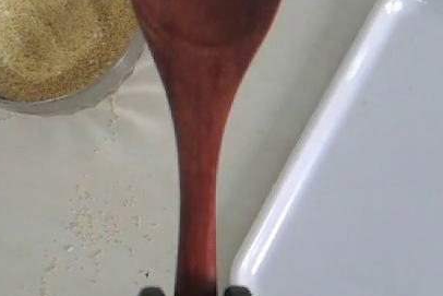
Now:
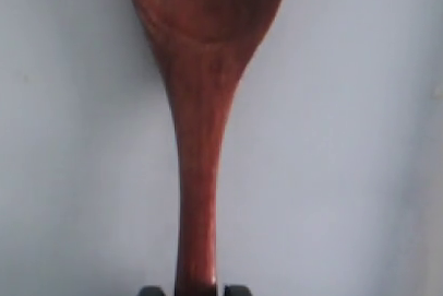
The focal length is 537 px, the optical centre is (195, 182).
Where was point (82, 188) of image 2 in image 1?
[422, 228]
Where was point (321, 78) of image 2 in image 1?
out of view
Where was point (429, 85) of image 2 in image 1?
out of view
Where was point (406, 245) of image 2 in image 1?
out of view
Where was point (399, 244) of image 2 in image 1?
out of view
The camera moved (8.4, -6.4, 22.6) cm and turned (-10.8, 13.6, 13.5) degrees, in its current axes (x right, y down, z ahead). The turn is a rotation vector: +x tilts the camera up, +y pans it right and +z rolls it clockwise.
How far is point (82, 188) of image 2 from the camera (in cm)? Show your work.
In image 1: (422, 228)
Lens distortion: small
Without the rotation = (422, 228) rotated by (10.8, -13.6, -13.5) degrees = (278, 90)
Disparity in x = 278 - 82 = 196 px
Pixels from centre = 278 - 195 = 83 px
Depth = (focal length * move right - pixels from centre * move ahead) / disparity = (537 * 8.4 - 83 * 22.6) / 196 = (4510.8 - 1875.8) / 196 = 2635 / 196 = 13.4 cm
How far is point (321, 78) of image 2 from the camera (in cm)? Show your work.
In image 1: out of view, so can't triangulate
Estimated depth ~ 14.7 cm
